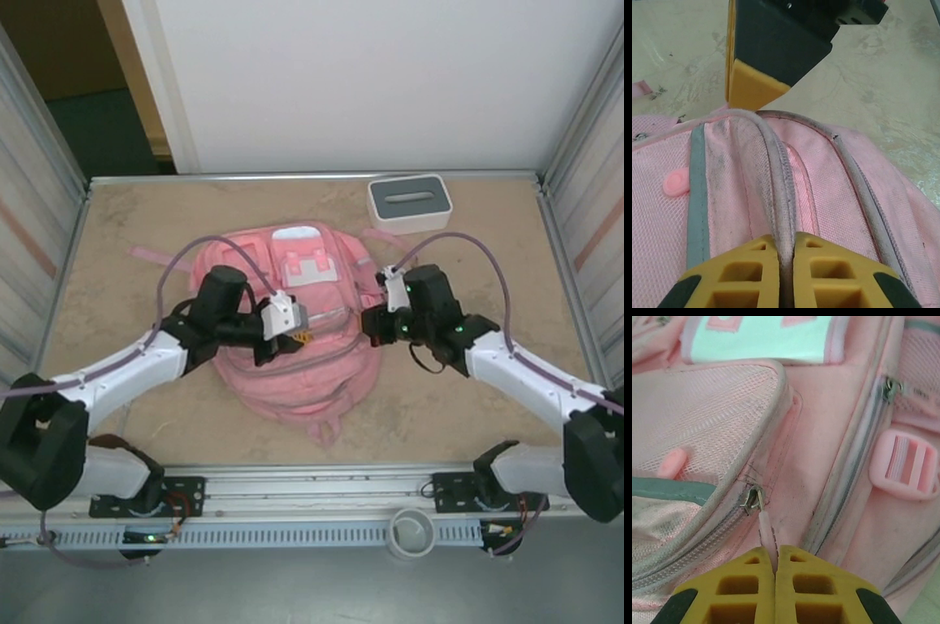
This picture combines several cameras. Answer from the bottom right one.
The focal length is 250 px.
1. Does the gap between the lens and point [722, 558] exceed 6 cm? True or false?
true
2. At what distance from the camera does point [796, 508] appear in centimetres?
12.5 cm
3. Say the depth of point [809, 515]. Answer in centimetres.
12.4 cm
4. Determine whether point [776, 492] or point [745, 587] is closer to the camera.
point [745, 587]
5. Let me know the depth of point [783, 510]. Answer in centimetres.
12.6 cm
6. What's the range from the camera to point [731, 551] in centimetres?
11.6 cm
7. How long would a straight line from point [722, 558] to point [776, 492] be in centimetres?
4.1 cm
